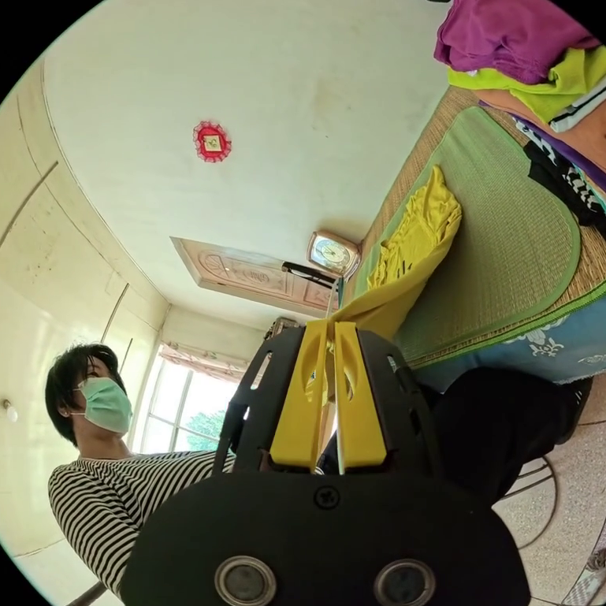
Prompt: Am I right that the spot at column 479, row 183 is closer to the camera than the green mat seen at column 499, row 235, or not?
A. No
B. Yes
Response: A. No

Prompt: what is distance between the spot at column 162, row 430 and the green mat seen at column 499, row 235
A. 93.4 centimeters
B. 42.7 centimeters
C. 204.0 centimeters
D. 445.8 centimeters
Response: D. 445.8 centimeters

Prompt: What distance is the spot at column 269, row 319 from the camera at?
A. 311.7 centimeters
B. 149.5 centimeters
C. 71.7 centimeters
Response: A. 311.7 centimeters

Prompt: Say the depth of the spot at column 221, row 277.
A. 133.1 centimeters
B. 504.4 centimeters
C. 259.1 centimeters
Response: C. 259.1 centimeters

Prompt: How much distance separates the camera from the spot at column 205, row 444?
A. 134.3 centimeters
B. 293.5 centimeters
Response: B. 293.5 centimeters

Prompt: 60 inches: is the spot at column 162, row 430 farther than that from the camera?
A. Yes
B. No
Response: A. Yes

